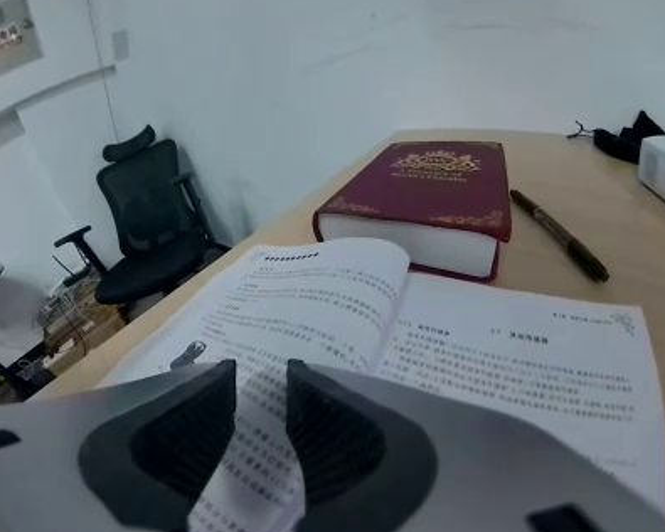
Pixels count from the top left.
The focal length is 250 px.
In the real scene, pixel column 278, row 132 and pixel column 452, row 130 are separated by 0.56 meters, point to point.
From pixel column 61, row 46 to pixel column 473, row 197 it is 1.92 meters.
Of pixel column 265, row 10 and pixel column 278, row 132, the camera is farther from pixel column 278, row 132.
Weighing pixel column 61, row 46 against pixel column 473, row 197 for camera distance, the nearer is pixel column 473, row 197.
The z-distance from the camera to pixel column 452, row 130 is 0.54 meters.
From the lens, pixel column 113, row 49 is about 0.76 meters away.
The 3D distance between pixel column 113, row 49 and pixel column 41, row 212 comes to 1.07 meters.
